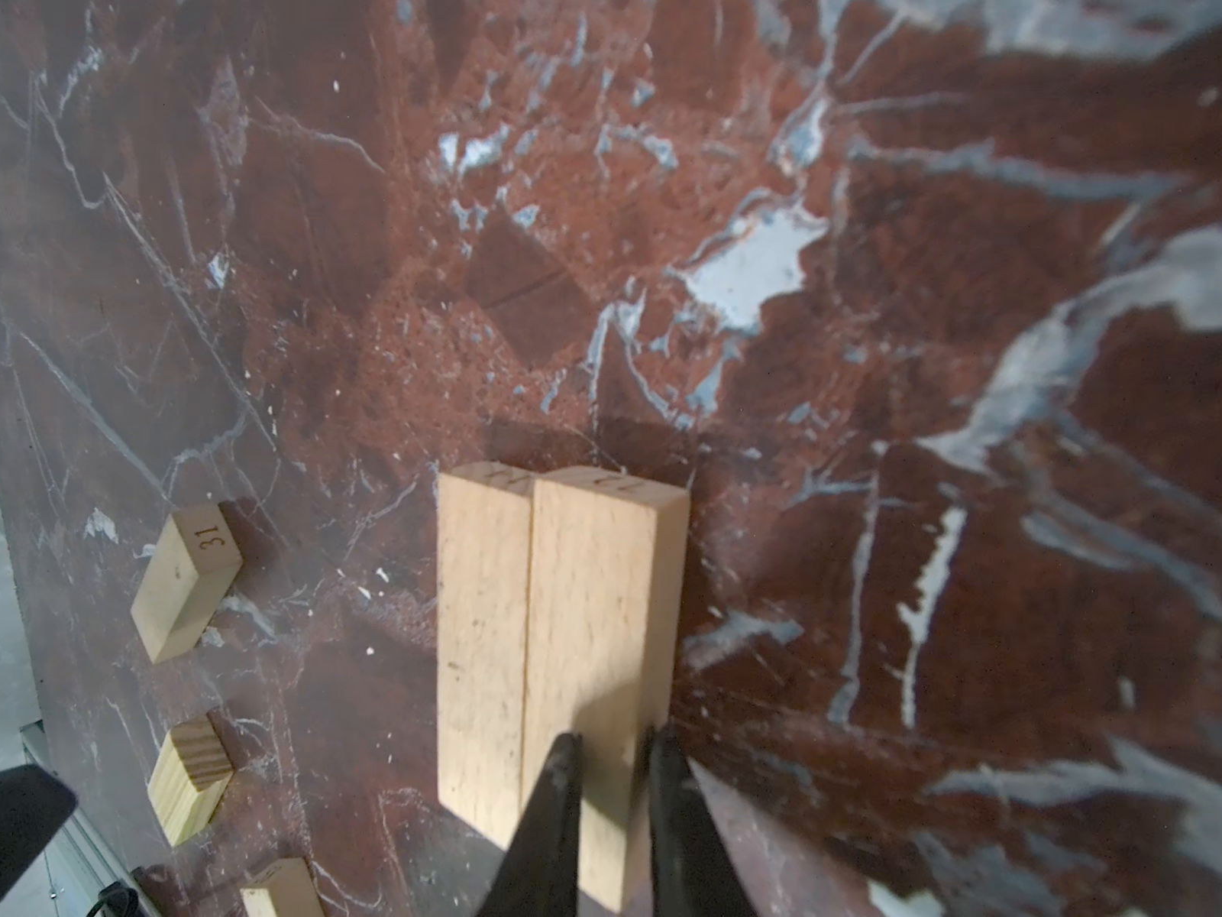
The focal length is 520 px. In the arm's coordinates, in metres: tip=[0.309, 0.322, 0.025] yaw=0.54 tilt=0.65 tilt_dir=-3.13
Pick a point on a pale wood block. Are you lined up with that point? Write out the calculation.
Pale wood block: pixel (483, 565)
Spot straight below the gripper: (602, 757)
Gap right in the picture ≈ -0.026 m
Gap up in the picture ≈ 0.031 m
Picture right, in the arm's axes = (cos(yaw), sin(yaw)) = (cos(0.54), sin(0.54)) = (0.858, 0.514)
Picture up, in the arm's axes = (-sin(yaw), cos(yaw)) = (-0.514, 0.858)
Move = gap right * picture right + gap up * picture up = -0.026 * (0.858, 0.514) + 0.031 * (-0.514, 0.858) = (-0.038, 0.013) m
Target = tip + move = (0.309, 0.322) + (-0.038, 0.013) = (0.271, 0.335) m
Length of the move = sqrt((-0.038)^2 + 0.013^2) = 0.040 m
Lined up (within 0.02 m)? 0.040 >= 0.02, so no
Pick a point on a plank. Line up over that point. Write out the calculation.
Plank: pixel (273, 886)
Spot straight below the gripper: (602, 757)
Gap right in the picture ≈ -0.145 m
Gap up in the picture ≈ -0.109 m
Picture right, in the arm's axes = (cos(yaw), sin(yaw)) = (cos(0.54), sin(0.54)) = (0.858, 0.514)
Picture up, in the arm's axes = (-sin(yaw), cos(yaw)) = (-0.514, 0.858)
Move = gap right * picture right + gap up * picture up = -0.145 * (0.858, 0.514) + (-0.109) * (-0.514, 0.858) = (-0.068, -0.168) m
Target = tip + move = (0.309, 0.322) + (-0.068, -0.168) = (0.241, 0.154) m
Length of the move = sqrt((-0.068)^2 + (-0.168)^2) = 0.181 m
Lined up already (within 0.02 m)? 0.181 >= 0.02, so no
